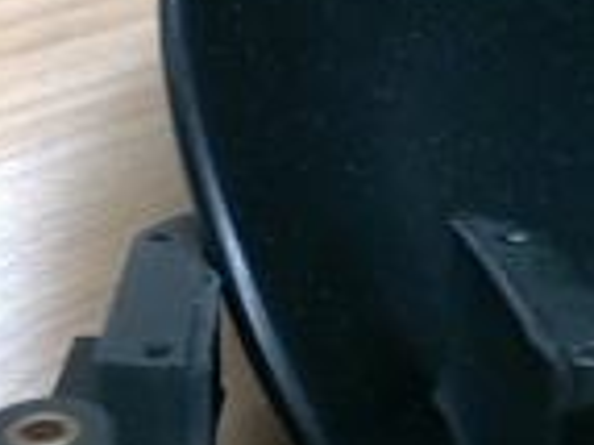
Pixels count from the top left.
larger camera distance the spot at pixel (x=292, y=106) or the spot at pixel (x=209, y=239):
the spot at pixel (x=292, y=106)
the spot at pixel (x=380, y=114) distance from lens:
15.1 centimeters
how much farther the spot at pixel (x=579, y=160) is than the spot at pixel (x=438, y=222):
3.0 centimeters
